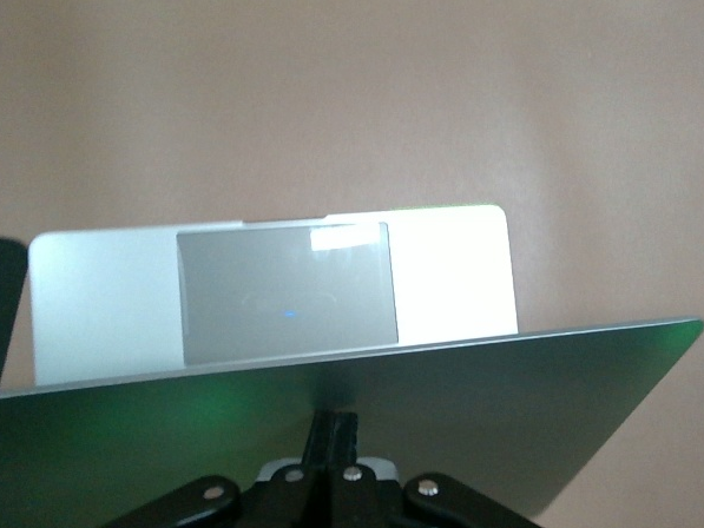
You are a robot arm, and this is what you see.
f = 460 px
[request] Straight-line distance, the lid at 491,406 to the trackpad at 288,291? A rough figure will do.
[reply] 0.16 m
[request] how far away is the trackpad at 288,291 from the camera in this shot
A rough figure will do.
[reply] 0.30 m
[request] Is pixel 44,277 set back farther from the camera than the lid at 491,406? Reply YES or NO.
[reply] YES
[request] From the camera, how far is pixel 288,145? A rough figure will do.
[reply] 0.31 m
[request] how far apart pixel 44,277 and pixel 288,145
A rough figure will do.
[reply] 0.17 m
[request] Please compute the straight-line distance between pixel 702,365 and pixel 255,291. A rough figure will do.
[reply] 0.33 m
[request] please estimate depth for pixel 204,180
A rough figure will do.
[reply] 0.30 m
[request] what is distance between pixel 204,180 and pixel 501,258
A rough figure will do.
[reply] 0.21 m
